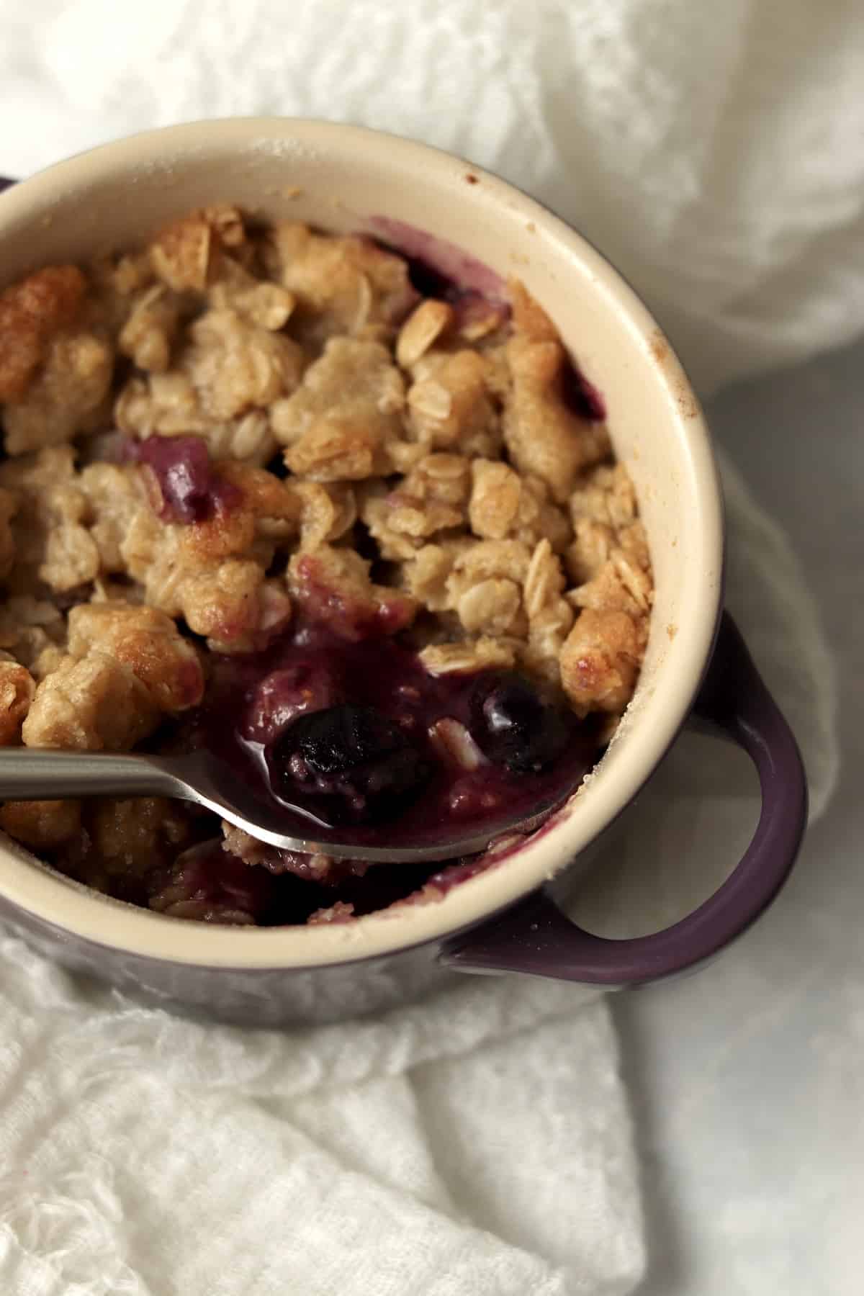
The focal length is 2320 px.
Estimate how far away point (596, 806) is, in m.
0.246
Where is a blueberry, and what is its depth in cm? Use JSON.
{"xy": [346, 765], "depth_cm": 25.1}
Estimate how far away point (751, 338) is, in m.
0.321
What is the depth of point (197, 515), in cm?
26.9
